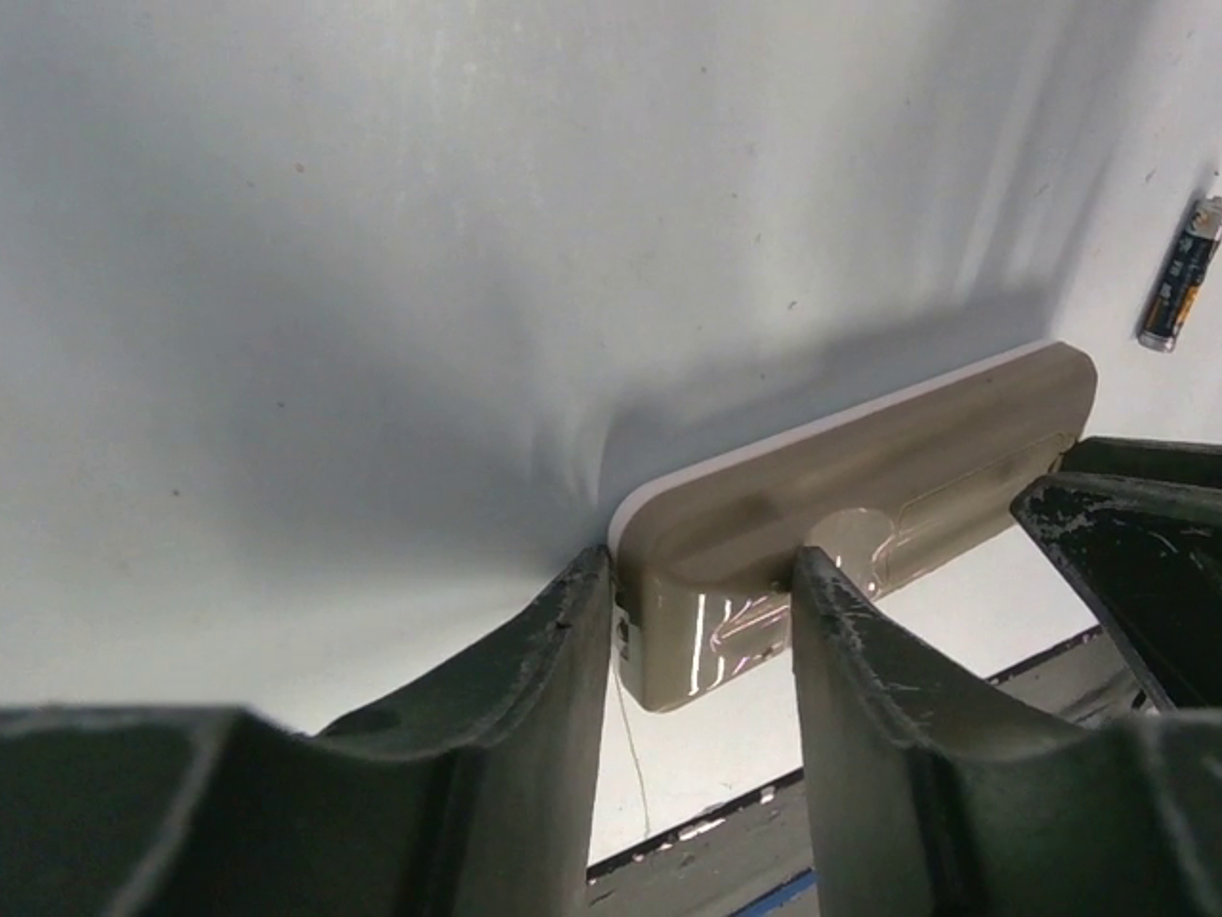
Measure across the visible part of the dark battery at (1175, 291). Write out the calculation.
True size ≈ 4.3 cm
Edge pixels: (1150, 348), (1218, 197)
Size in pixels = sqrt((1218 - 1150)^2 + (348 - 197)^2) = 166 px
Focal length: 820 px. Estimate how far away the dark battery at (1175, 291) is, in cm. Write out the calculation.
Distance = focal length * true size / size in pixels = 820 * 4.3 / 166 = 21.2 cm
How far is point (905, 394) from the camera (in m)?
0.176
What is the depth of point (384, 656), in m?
0.133
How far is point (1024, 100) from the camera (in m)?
0.159
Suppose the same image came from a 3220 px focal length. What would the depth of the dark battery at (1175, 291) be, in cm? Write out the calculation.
Distance = focal length * true size / size in pixels = 3220 * 4.3 / 166 = 83.4 cm
